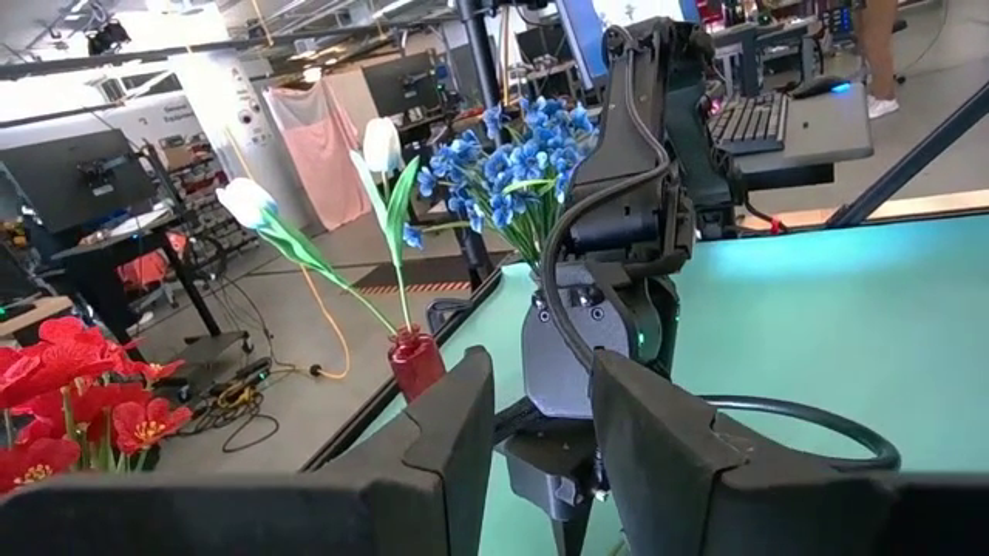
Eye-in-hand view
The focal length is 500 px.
Prompt: In a re-render with exponential distance fog, which would show stronger contrast, the red flower seen at (x=146, y=423) or the red vase?
Response: the red flower

Prompt: Which has fewer pixel columns between it and the image's left edge: the red flower seen at (x=146, y=423) or the red vase?
Response: the red flower

Prompt: If this photo were converted to a disparity image with closer points shown lighter, which would be lighter, the red vase or the red flower seen at (x=146, y=423)?
Response: the red flower

Prompt: Turn this photo 90° to the right: does the red flower seen at (x=146, y=423) end up below or above the red vase?
Response: above

